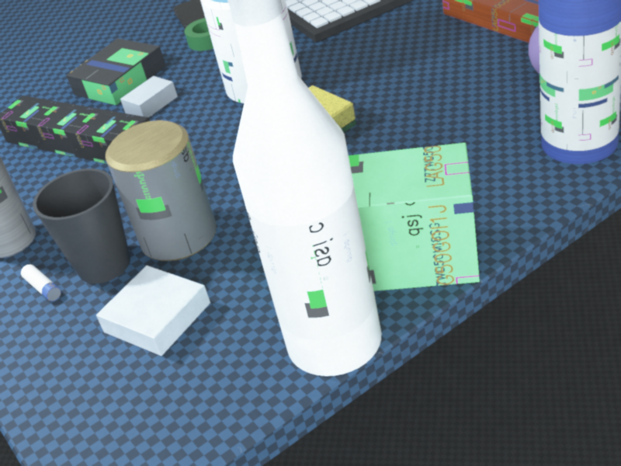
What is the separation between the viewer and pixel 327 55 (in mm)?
1073

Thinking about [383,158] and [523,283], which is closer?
[383,158]

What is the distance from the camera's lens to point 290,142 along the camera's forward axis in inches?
22.32

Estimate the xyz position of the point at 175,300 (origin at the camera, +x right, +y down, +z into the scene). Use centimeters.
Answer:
(-11.2, 5.6, 75.5)

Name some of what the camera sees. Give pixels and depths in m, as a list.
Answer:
- battery (40, 283): 0.819 m

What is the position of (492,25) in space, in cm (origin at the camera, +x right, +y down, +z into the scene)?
(21.0, -23.9, 104.4)

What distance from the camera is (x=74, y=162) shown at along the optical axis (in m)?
0.992

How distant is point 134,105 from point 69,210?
0.235m

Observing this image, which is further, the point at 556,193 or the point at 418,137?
the point at 418,137

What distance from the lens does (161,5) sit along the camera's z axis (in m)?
1.269

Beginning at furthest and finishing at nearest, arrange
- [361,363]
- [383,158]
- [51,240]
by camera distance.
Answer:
[51,240], [383,158], [361,363]

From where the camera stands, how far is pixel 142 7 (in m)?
1.274

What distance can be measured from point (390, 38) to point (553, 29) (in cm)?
34.1

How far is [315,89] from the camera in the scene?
3.163 ft

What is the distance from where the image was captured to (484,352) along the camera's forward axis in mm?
1528

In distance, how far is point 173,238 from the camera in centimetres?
80.9

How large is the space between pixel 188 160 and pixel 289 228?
21.6 centimetres

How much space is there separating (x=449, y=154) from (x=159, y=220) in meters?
0.259
